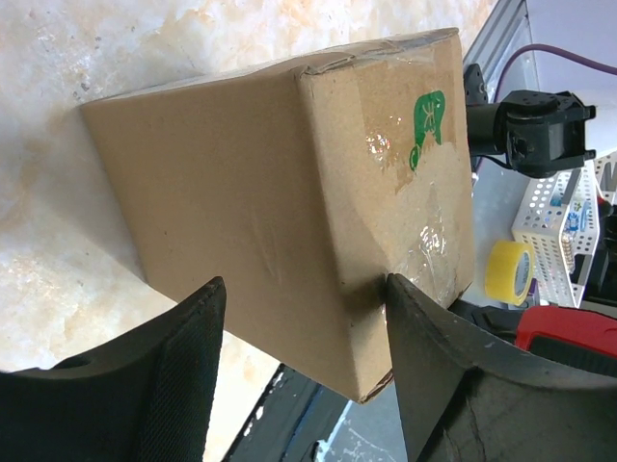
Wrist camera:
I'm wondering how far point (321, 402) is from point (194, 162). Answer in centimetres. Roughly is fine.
33 centimetres

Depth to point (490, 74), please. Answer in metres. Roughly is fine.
0.61 metres

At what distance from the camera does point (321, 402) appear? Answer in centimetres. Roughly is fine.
42 centimetres

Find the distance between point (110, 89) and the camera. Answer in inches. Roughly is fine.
9 inches

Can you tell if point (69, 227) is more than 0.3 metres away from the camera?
no

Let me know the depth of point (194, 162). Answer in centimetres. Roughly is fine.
16 centimetres

